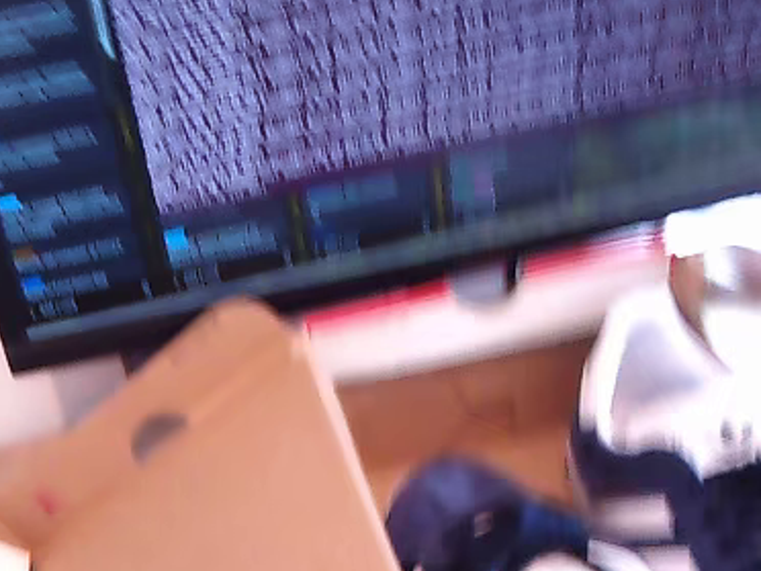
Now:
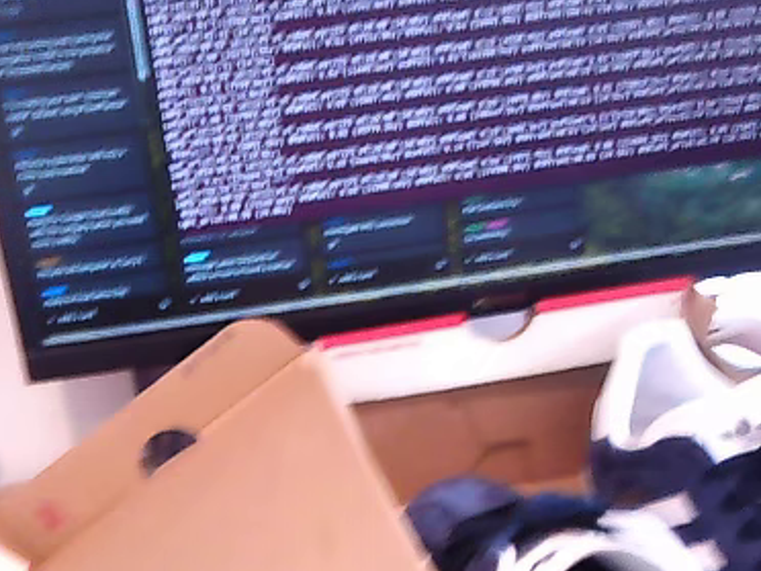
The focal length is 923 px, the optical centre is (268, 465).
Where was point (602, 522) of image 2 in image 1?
[590, 557]
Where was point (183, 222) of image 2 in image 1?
[159, 202]
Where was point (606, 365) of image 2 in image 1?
[592, 337]
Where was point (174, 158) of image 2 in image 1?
[147, 138]
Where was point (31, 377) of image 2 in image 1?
[15, 367]
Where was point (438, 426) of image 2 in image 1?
[427, 397]
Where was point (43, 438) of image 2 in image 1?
[30, 400]
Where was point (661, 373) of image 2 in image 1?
[647, 355]
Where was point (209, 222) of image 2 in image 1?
[187, 201]
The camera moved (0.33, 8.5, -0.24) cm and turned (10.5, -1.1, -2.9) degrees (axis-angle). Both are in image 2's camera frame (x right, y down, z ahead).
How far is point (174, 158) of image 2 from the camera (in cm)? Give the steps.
Same point in image 1: (147, 138)
Lens distortion: small
Corrected for the turn = (147, 138) rotated by (-10.5, 1.1, 2.9) degrees = (182, 314)
Disparity in y = 314 - 158 = 156 px
Pixels from centre = 314 - 465 = -151 px
Depth = (focal length * move down - pixels from centre * move ahead) / disparity = (923 * 8.5 - (-151) * (-0.24)) / 156 = (7845.5 - 36.24) / 156 = 7809.26 / 156 = 50.1 cm
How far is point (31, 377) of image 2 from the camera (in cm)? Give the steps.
Same point in image 1: (15, 367)
Lens distortion: small
Corrected for the turn = (15, 367) rotated by (-10.5, 1.1, 2.9) degrees = (36, 525)
Disparity in y = 525 - 377 = 148 px
Pixels from centre = 525 - 465 = 60 px
Depth = (focal length * move down - pixels from centre * move ahead) / disparity = (923 * 8.5 - 60 * (-0.24)) / 148 = (7845.5 - (-14.4)) / 148 = 7859.9 / 148 = 53.1 cm
